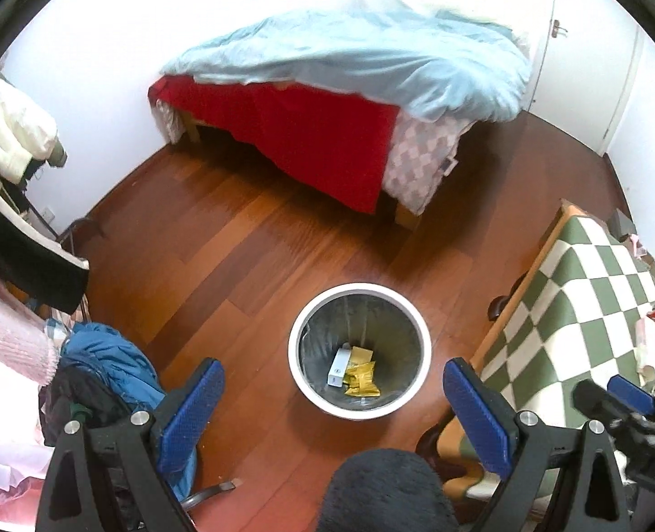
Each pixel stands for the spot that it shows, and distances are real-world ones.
Q1. how far apart the spot at [433, 247] and the spot at [547, 268]
A1. It comes to 18.8in.

Q2. Estimate the distance between the camera and the spot at [418, 383].
A2. Somewhere near 15.9in.

Q3. From where this photo was taken, how far away is the spot at [433, 247]?
A3. 34.7in.

Q4. how far is the spot at [408, 93] from the spot at [563, 340] in real life
A4. Estimated: 21.4in.

Q5. I want to know how far the spot at [563, 340] is from the camera.
A5. Maybe 10.4in.

